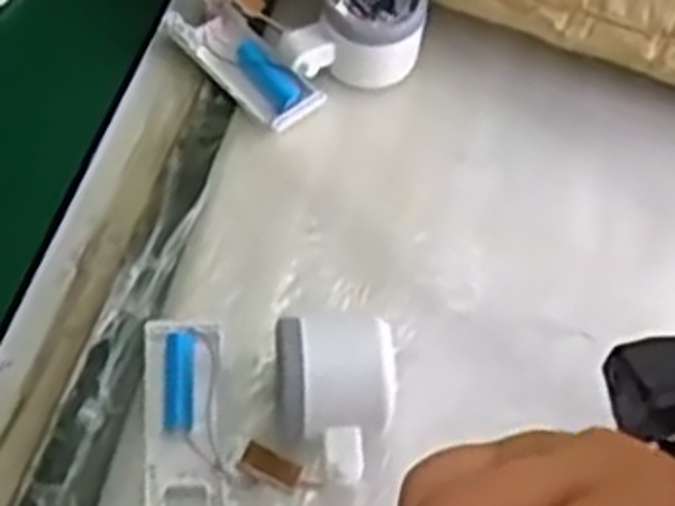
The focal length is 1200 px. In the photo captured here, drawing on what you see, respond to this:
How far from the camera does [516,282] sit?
0.629 meters

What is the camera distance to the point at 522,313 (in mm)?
619

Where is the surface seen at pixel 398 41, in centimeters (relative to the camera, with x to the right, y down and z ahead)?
(3.4, -11.8, 66.9)

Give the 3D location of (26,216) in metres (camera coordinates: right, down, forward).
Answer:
(-0.217, -0.026, 0.834)

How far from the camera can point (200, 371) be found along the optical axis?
600mm

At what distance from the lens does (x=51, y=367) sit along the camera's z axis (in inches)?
23.85

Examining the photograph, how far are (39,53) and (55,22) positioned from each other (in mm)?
23

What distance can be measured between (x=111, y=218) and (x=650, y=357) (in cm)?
35.2

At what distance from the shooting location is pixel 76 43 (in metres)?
0.782

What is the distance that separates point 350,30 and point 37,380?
25.2cm

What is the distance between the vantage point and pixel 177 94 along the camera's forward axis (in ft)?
2.285

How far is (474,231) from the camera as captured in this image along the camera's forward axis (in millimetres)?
640

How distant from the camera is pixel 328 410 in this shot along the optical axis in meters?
0.571

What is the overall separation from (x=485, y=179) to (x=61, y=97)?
0.306m

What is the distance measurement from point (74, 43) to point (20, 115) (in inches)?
2.49

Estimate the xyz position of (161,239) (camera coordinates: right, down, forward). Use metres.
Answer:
(-0.094, -0.007, 0.644)

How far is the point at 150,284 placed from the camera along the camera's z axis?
63.3 cm
